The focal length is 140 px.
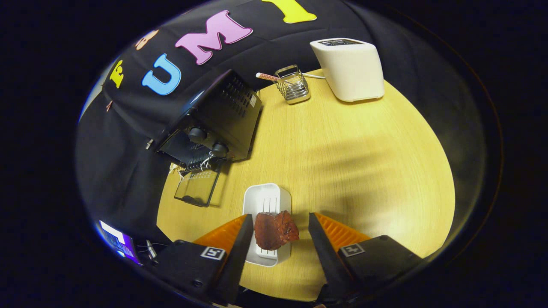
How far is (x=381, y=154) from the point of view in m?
0.197

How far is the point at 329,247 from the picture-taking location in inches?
2.99

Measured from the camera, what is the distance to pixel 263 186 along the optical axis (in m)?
0.240

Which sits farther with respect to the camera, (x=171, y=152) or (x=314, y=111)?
(x=171, y=152)

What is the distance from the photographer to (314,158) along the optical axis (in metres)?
0.262

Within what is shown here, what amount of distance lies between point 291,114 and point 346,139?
0.572 feet

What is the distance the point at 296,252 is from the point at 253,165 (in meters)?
0.236

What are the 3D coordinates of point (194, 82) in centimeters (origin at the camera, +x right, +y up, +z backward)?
(-47.3, 49.8, -56.6)

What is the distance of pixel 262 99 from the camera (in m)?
0.477

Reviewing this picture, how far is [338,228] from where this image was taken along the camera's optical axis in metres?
0.102

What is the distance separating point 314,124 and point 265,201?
0.707 feet

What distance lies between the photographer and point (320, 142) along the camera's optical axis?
0.272 metres

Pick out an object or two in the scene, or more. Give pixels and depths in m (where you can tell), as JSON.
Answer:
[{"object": "white tray", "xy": [266, 198], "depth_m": 0.258}, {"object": "black toaster oven", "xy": [214, 119], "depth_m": 0.258}, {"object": "food", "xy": [275, 230]}]

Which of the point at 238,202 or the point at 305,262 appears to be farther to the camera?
the point at 238,202

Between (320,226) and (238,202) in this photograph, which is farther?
(238,202)

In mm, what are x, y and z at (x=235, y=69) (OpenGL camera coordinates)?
(-210, 511, -530)

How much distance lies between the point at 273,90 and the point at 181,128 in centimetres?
38.3

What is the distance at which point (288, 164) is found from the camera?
28.4 cm
